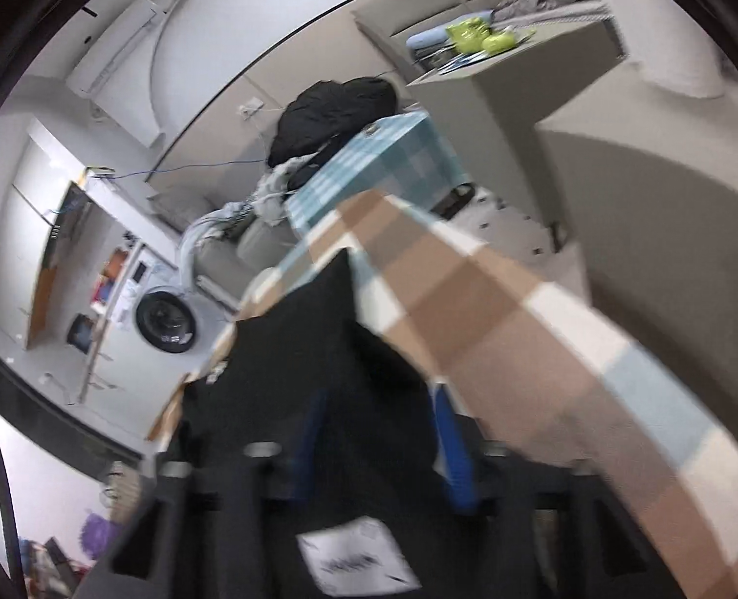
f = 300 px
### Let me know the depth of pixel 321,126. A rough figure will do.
1.49 m

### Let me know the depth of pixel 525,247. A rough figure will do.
0.75 m

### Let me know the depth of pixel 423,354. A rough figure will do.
0.20 m

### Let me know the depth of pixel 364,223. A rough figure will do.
0.40 m

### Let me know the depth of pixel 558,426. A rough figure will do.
0.11 m

